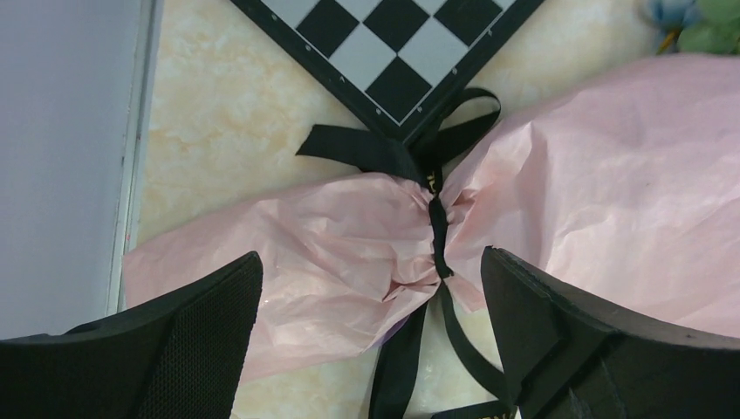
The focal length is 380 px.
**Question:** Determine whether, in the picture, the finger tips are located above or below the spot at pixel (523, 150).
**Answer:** Below.

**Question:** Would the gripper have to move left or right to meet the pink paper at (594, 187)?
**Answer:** Right.

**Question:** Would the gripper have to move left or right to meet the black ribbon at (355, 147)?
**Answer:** Left.

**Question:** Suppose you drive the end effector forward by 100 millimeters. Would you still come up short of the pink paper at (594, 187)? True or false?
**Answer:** False.

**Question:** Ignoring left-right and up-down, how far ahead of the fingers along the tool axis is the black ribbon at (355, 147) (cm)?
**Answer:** Approximately 11.7 centimeters.

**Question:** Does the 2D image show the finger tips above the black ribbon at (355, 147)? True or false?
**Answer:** False.

